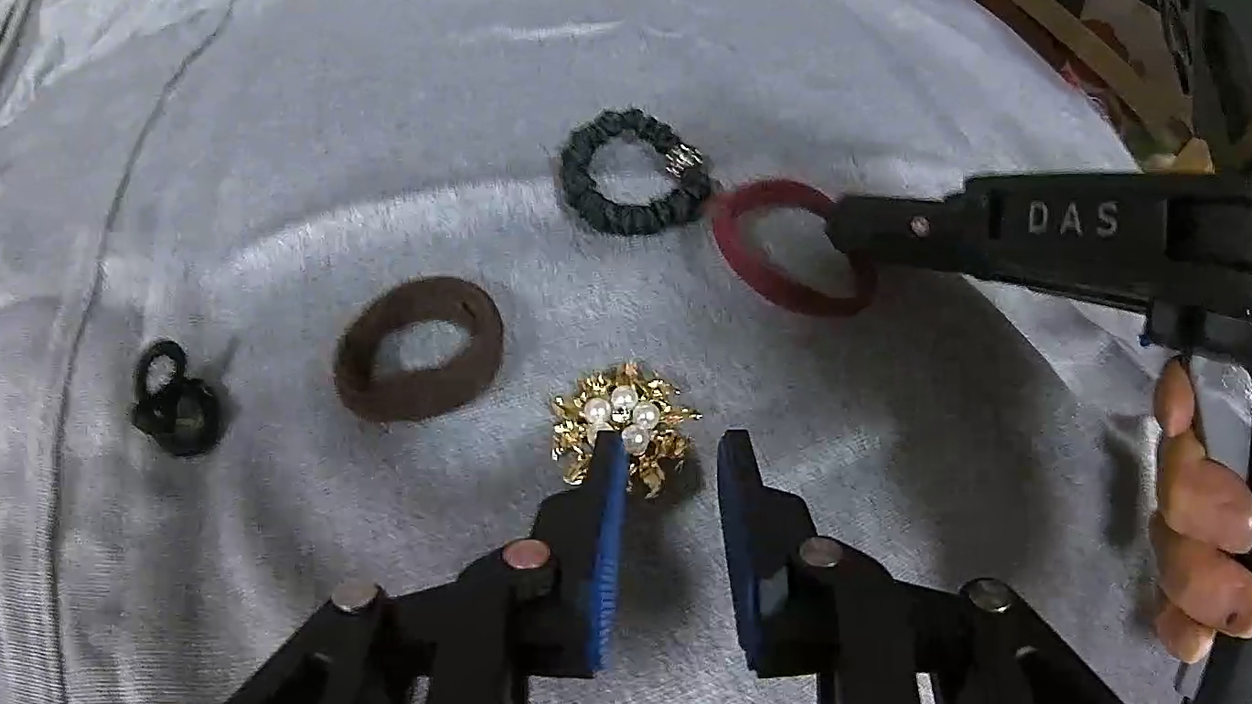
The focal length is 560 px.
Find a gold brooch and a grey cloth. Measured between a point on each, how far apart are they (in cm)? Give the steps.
Gold brooch: at (632, 404), depth ≈ 14.2 cm
Grey cloth: at (236, 103), depth ≈ 19.5 cm
Gap in the image plane ≈ 22.8 cm
Depth gap = 19.5 - 14.2 = 5.3 cm
Total distance = √(gap in the image plane² + depth gap²) = √(22.8² + 5.3²) = 23.4 cm
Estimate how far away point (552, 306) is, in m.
0.16
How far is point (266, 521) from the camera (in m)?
0.11
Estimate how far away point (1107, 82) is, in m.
0.54
